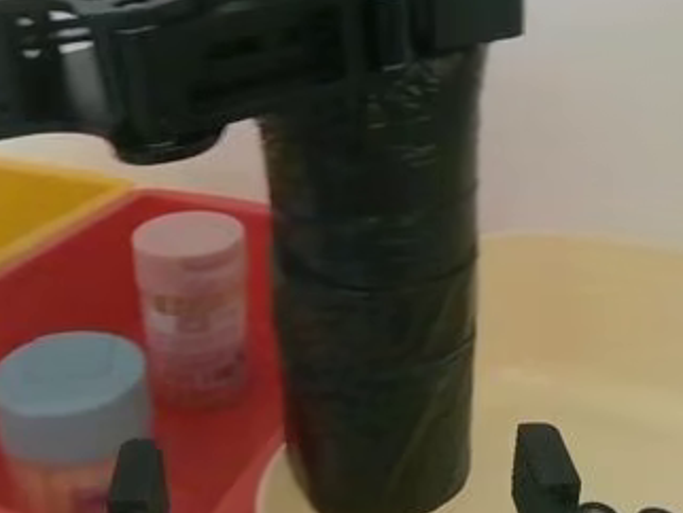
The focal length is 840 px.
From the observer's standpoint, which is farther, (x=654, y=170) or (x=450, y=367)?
(x=654, y=170)

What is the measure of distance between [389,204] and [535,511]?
0.066 metres

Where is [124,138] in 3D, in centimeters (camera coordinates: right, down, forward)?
(-3.6, -1.9, 13.6)

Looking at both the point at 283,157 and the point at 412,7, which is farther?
the point at 283,157

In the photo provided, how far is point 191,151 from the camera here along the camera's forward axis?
0.138 m

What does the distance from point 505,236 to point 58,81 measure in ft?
0.878

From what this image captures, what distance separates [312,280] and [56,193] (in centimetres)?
32.8

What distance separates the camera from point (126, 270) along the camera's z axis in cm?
43.4

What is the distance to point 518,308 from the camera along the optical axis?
39.3cm

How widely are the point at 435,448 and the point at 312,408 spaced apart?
3.1 centimetres

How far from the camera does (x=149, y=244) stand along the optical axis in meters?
0.355

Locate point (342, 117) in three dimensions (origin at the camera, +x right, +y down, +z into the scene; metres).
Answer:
(0.000, -0.026, 0.157)

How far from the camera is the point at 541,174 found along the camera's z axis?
43.8 centimetres

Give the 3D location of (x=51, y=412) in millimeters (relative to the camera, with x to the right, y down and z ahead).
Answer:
(-87, 47, 246)

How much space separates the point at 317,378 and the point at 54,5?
0.098 m

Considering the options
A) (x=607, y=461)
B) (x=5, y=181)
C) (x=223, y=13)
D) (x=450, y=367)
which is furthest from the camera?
(x=5, y=181)

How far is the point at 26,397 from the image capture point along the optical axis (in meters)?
0.251

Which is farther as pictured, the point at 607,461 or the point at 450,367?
the point at 607,461

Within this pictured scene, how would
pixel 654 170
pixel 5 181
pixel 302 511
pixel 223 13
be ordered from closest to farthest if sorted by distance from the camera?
pixel 223 13 < pixel 302 511 < pixel 654 170 < pixel 5 181

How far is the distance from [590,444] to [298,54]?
0.903ft

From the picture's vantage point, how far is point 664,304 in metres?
0.372

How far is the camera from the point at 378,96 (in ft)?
0.509

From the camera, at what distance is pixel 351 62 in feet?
0.477
